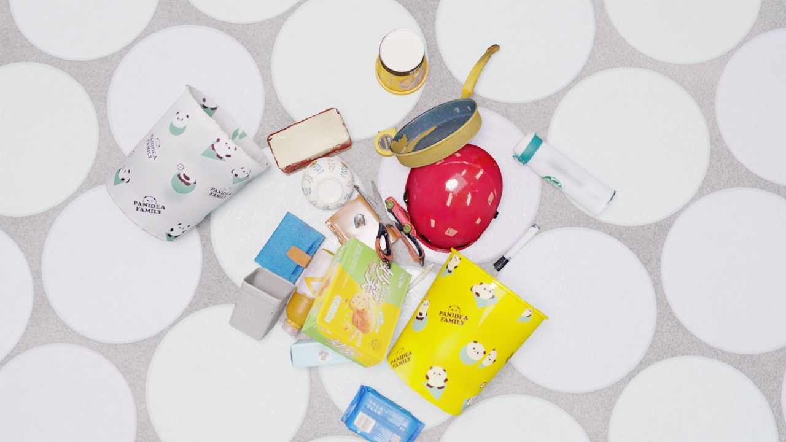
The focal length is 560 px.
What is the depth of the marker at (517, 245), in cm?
121.1
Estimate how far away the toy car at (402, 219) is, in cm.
117.5
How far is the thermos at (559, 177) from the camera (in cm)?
119.8
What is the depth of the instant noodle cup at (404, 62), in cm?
120.2
